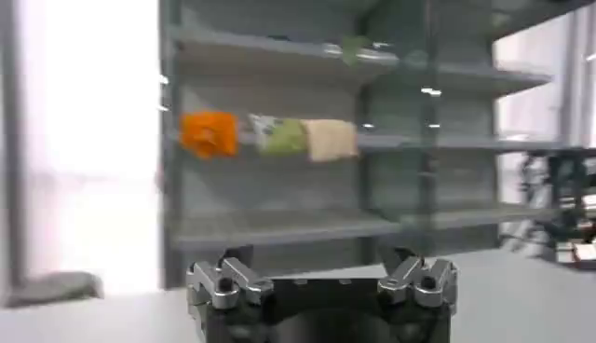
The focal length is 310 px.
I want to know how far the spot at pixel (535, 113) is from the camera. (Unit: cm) Its depth is about 211 centimetres.
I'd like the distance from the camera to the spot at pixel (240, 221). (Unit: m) I'd estimate 1.28 metres.
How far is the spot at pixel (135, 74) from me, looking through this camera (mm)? Looks like 1450 millimetres.
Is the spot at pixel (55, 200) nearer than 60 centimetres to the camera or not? No
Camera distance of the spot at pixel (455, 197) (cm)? Estimated at 181 centimetres.
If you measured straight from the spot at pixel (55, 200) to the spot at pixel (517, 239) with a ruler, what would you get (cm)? I'd say 266 centimetres.
